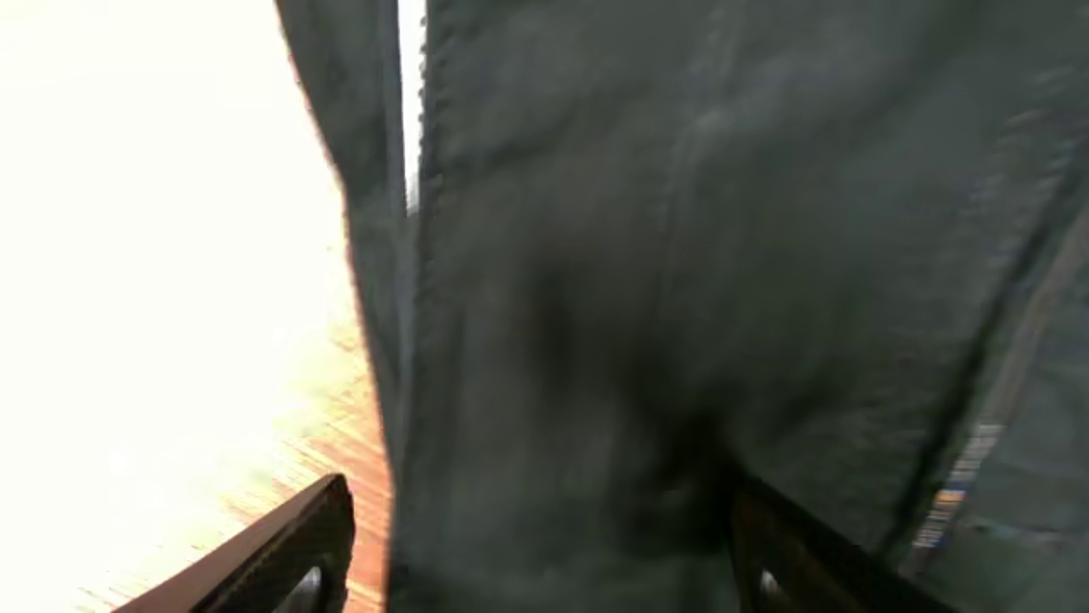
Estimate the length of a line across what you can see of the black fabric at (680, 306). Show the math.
Actual span ≈ 13.0 cm
Opposite edges: (364, 306), (1018, 306)
Span in the image = 1018 - 364 = 654 px
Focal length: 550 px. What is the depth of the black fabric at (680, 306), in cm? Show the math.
Distance from the camera = focal length × actual span / span in the image = 550 × 13.0 / 654 = 10.9 cm
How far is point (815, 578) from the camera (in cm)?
6.6
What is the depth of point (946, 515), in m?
0.119
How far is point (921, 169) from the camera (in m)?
0.103
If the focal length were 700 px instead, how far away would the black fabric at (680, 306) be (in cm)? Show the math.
Distance from the camera = focal length × actual span / span in the image = 700 × 13.0 / 654 = 13.9 cm
